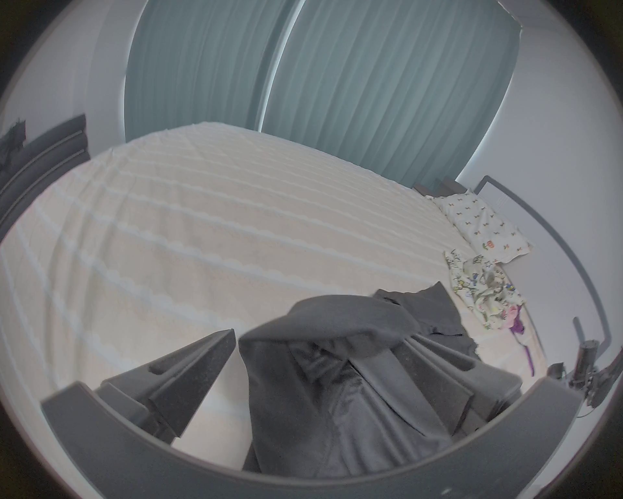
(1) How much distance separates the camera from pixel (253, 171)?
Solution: about 43 cm
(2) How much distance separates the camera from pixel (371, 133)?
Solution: about 110 cm
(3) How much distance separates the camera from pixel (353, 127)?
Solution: about 108 cm
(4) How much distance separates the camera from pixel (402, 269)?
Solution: about 33 cm
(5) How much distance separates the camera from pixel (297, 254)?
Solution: about 26 cm
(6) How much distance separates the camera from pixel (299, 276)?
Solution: about 23 cm
